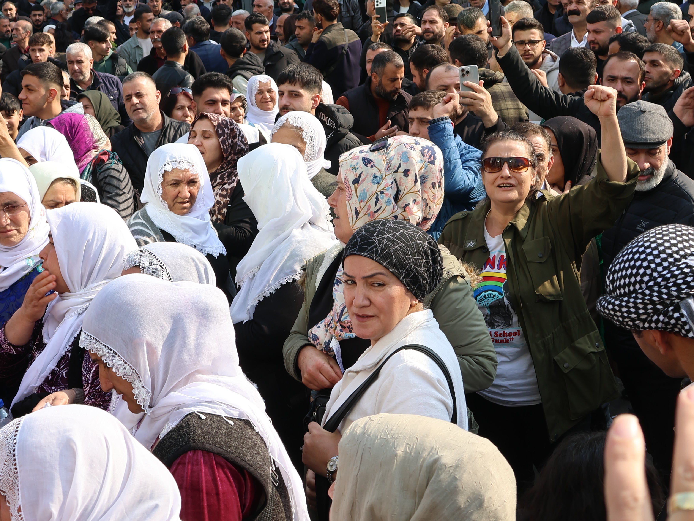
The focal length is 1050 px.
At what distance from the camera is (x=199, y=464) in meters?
2.45

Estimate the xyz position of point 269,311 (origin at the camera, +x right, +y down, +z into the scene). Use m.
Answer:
(-0.29, 0.19, 3.92)

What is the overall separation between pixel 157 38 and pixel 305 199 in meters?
5.65

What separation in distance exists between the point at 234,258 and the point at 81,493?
10.1 ft

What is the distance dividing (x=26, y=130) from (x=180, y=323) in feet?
14.6

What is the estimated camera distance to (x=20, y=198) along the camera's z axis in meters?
4.16

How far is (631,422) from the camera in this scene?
0.84m

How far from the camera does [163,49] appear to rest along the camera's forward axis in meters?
8.84

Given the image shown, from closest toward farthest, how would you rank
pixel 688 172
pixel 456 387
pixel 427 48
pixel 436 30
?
pixel 456 387, pixel 688 172, pixel 427 48, pixel 436 30

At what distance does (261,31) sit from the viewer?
9.28m

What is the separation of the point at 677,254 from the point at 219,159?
10.8 feet

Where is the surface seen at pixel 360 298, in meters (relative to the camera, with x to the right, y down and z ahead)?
(0.04, 0.11, 3.12)

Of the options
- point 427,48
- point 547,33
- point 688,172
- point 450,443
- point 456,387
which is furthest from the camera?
point 547,33

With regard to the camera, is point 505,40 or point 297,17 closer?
point 505,40

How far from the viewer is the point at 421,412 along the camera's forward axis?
286 centimetres

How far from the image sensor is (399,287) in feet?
10.2

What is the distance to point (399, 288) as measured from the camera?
3101mm

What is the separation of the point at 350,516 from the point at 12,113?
204 inches

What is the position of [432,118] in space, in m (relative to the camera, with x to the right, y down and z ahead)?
(0.42, -0.71, 5.28)

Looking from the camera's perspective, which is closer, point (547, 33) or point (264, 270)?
point (264, 270)

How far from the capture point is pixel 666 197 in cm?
418

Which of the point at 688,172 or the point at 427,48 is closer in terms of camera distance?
the point at 688,172

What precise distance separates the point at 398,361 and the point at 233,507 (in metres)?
0.70
